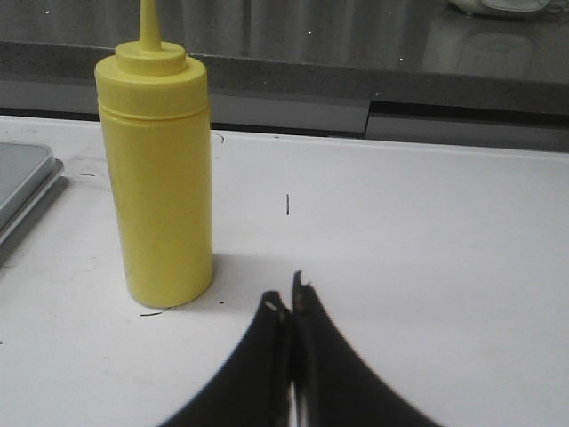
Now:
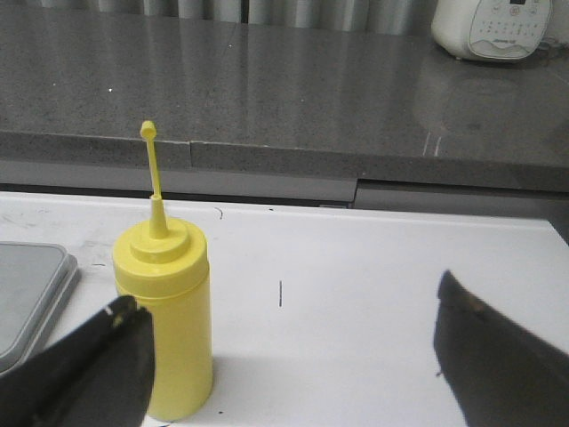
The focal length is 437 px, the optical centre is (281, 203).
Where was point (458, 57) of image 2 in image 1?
[469, 12]
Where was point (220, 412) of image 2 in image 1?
[221, 302]
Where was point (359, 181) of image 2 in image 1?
[372, 105]
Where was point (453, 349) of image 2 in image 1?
on the gripper
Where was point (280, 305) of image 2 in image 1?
[287, 214]
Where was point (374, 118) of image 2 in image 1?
[387, 47]
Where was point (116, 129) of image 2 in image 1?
[111, 43]
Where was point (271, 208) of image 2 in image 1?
[276, 136]
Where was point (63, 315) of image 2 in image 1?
[45, 214]
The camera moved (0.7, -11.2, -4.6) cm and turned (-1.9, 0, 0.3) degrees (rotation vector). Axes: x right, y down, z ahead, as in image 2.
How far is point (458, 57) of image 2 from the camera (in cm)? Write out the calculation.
Match in image 1: (469, 12)
Lens distortion: small
Corrected for the turn = (469, 12) rotated by (1.9, 0, -0.3) degrees = (471, -7)
Shift in y = -7 - 57 = -64 px
Pixels from centre = -7 - 203 = -210 px
Depth = (focal length * move down - pixels from centre * move ahead) / shift = (437 * (-11.2) - (-210) * (-4.6)) / (-64) = (-4894.4 - 966) / (-64) = -5860.4 / (-64) = 91.6 cm
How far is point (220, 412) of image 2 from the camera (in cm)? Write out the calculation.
Match in image 1: (221, 302)
Lens distortion: small
Corrected for the turn = (221, 302) rotated by (1.9, 0, -0.3) degrees = (222, 287)
Shift in y = 287 - 412 = -125 px
Pixels from centre = 287 - 203 = 84 px
Depth = (focal length * move down - pixels from centre * move ahead) / shift = (437 * (-11.2) - 84 * (-4.6)) / (-125) = (-4894.4 - (-386.4)) / (-125) = -4508 / (-125) = 36.1 cm
